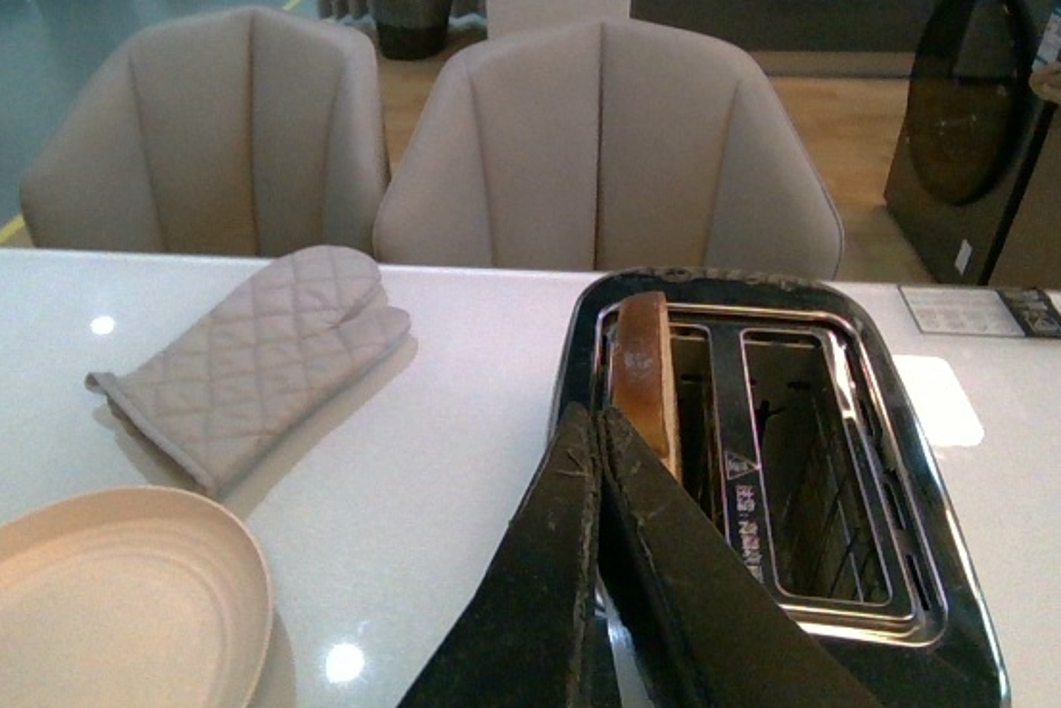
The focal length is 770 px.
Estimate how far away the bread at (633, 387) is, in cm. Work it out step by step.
True size: about 2.7 cm
Endpoints: (607, 390), (674, 384)
Size in pixels = sqrt((674 - 607)^2 + (390 - 384)^2) = 67 px
Distance from the camera = focal length * true size / size in pixels = 770 * 2.7 / 67 = 31.0 cm
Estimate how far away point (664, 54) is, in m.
0.86
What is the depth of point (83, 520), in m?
0.48
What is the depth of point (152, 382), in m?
0.57
